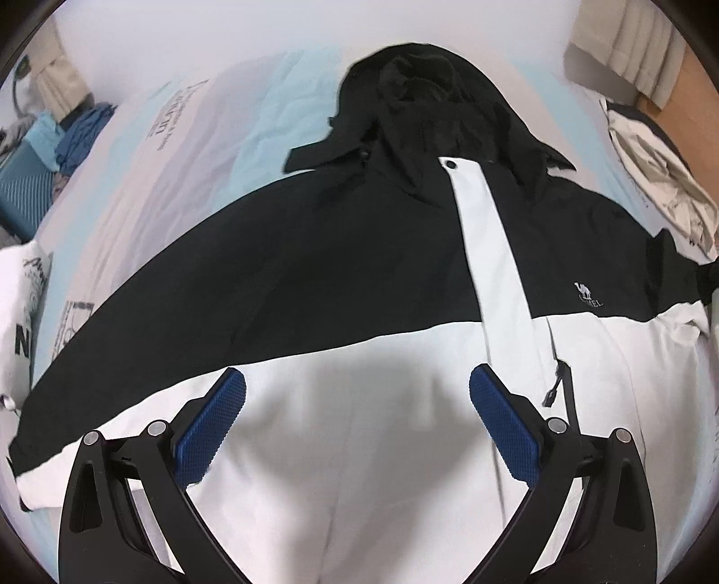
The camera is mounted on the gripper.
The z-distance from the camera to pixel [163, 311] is 0.216 m.
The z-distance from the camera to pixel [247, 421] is 0.173 m.
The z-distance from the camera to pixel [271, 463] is 0.159 m.
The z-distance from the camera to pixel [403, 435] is 0.167 m.
